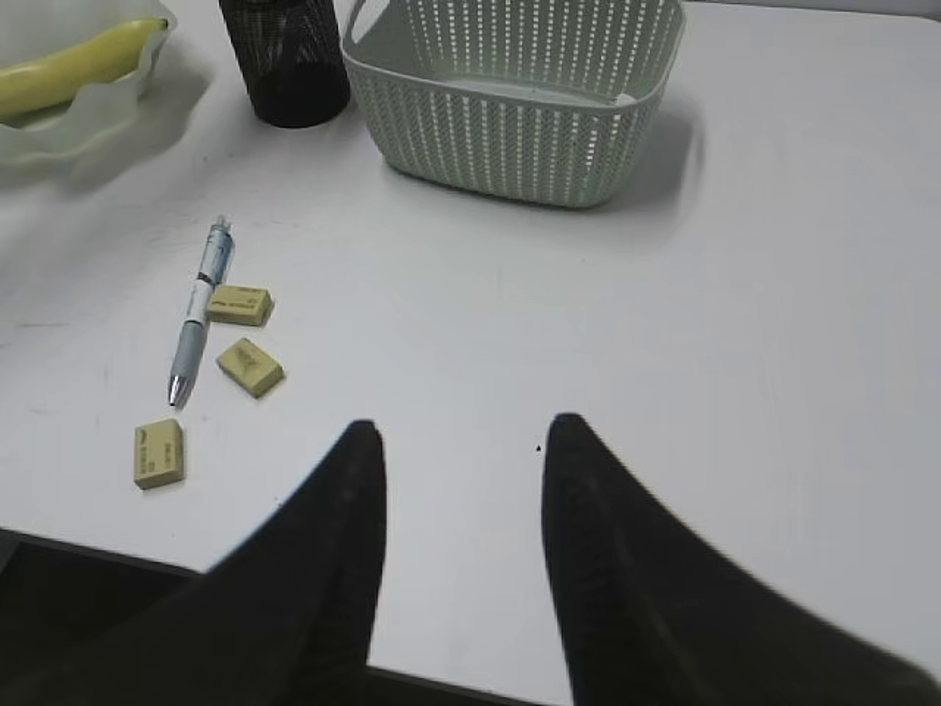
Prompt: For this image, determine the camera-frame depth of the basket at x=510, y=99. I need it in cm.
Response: 40.5 centimeters

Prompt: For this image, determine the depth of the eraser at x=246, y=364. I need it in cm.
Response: 39.7 centimeters

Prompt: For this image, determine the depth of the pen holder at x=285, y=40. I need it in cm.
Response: 48.9 centimeters

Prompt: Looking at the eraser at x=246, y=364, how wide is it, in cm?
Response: 2.1 centimeters

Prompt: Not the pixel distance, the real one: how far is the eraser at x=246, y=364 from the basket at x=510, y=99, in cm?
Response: 20.8 centimeters

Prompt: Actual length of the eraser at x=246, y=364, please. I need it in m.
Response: 0.033 meters

